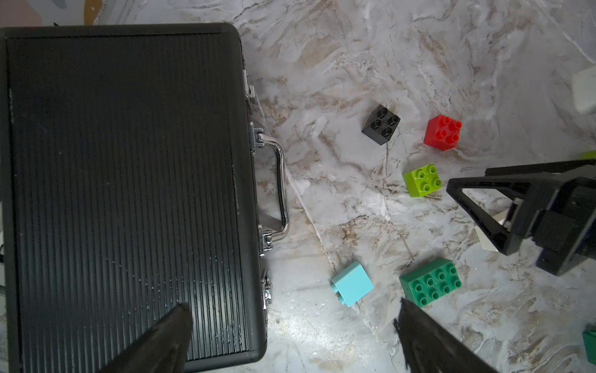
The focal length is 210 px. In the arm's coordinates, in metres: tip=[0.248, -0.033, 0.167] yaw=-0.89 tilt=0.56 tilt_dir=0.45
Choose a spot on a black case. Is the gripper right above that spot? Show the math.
Black case: pixel (129, 196)
Going straight down, the gripper lands at: (276, 249)
Gap right in the image ≈ -0.130 m
Gap up in the image ≈ 0.056 m
Image right, in the arm's axes = (cos(yaw), sin(yaw)) = (cos(-0.89), sin(-0.89)) = (0.629, -0.777)
Image up, in the arm's axes = (-sin(yaw), cos(yaw)) = (0.777, 0.629)
Move = gap right × image right + gap up × image up = -0.130 × (0.629, -0.777) + 0.056 × (0.777, 0.629) = (-0.038, 0.136) m
New position = tip + move = (0.248, -0.033) + (-0.038, 0.136) = (0.210, 0.103) m
Length of the move = √((-0.038)² + 0.136²) = 0.141 m
Lined up (within 0.02 m)? 0.141 ≥ 0.02, so no
